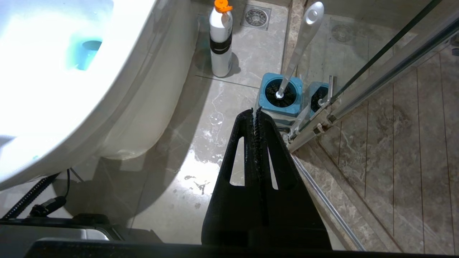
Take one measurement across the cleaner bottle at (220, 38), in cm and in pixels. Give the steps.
Actual size: about 5.9 cm
Edges: (209, 38), (232, 38)
Size in pixels = 232 - 209 = 23 px
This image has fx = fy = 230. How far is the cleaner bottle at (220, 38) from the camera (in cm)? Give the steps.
Depth = focal length * actual size / size in pixels = 230 * 5.9 / 23 = 59.0 cm
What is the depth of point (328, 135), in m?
0.708
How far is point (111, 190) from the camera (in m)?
0.654
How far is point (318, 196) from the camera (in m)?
0.620
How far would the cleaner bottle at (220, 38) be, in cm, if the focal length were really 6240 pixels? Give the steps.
Depth = focal length * actual size / size in pixels = 6240 * 5.9 / 23 = 1600.7 cm
